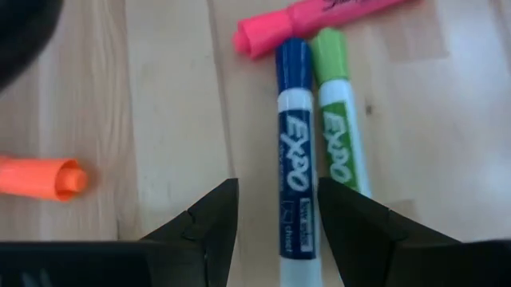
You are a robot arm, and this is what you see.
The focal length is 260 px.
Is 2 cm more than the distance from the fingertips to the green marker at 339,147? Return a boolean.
False
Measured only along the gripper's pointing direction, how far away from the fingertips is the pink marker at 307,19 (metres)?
Roughly 0.043 m.
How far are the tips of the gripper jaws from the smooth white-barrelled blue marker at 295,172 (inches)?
0.4 in away.
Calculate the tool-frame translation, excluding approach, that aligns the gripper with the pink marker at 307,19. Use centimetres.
Go 1.5 cm right and 7.1 cm up.
